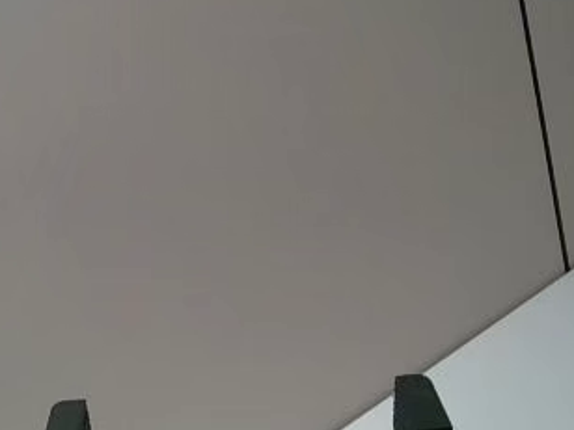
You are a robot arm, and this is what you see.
What depth would a depth sensor at the camera report for the point at (129, 268)? I need it in cm. A rough figure will do. Spell it out.
Thirty-five centimetres
Less than 70 centimetres from the camera: is that where the point at (532, 201) is? True or false?
True
Let me know the depth of the point at (355, 242). I need it in cm. A rough figure will do. Spell it out.
Forty-three centimetres
